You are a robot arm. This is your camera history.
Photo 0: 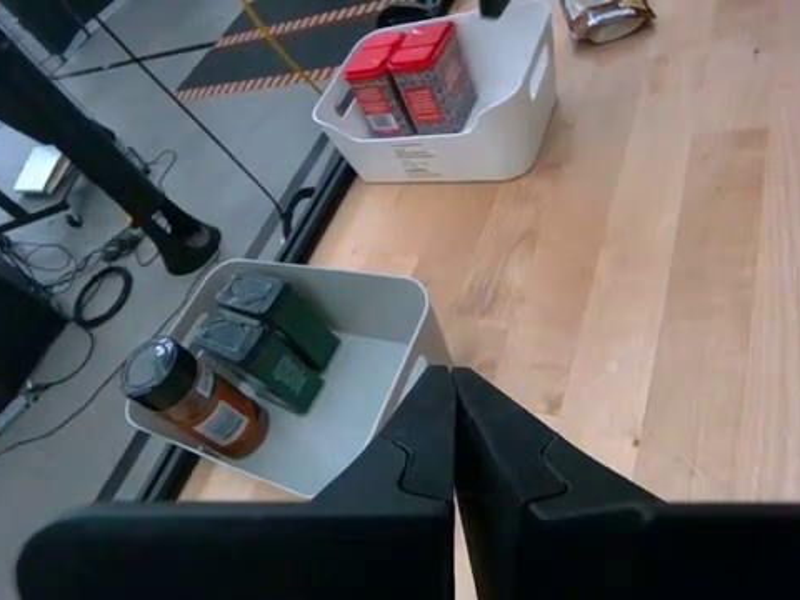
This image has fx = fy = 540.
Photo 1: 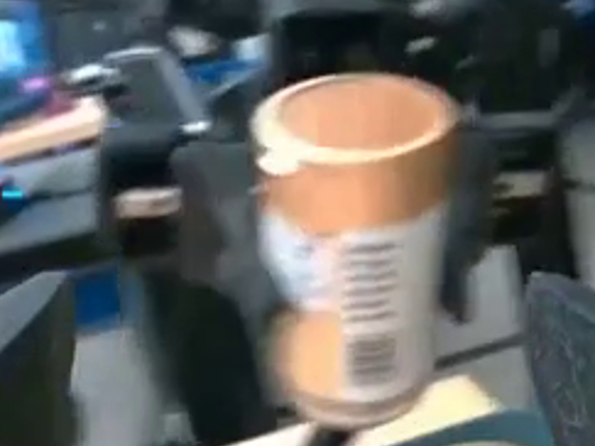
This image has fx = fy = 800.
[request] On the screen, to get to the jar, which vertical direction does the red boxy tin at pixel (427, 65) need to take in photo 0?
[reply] down
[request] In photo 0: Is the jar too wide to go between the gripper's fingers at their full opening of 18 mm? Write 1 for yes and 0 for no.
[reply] 1
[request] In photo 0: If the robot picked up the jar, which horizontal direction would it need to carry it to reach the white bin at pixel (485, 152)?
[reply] right
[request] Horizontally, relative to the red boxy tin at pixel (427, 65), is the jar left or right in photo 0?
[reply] left
